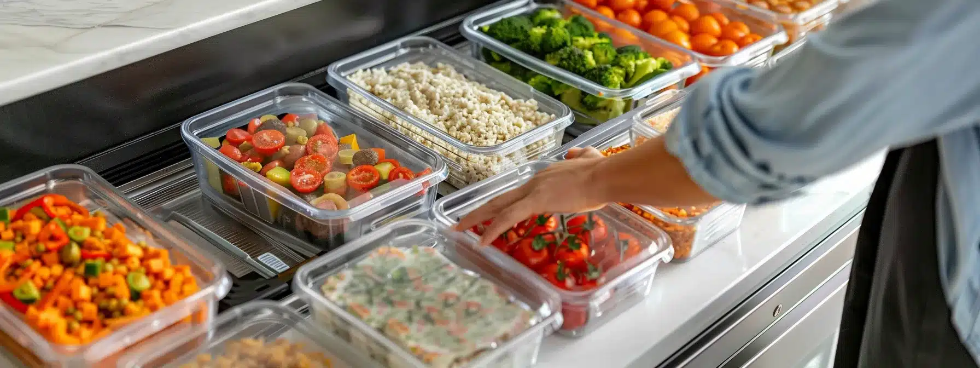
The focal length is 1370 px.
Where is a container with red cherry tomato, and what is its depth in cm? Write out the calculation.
Pixel: (309, 166)
Opposite edges: (185, 141), (434, 189)
Span in the image = sqrt((434 - 185)**2 + (189 - 141)**2) = 254 px
Actual span ~ 19.5 cm
Depth = focal length * actual span / span in the image = 1370 * 19.5 / 254 = 105.2 cm
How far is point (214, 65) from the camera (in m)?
1.132
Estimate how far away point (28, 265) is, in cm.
88.1
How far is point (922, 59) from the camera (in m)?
0.680
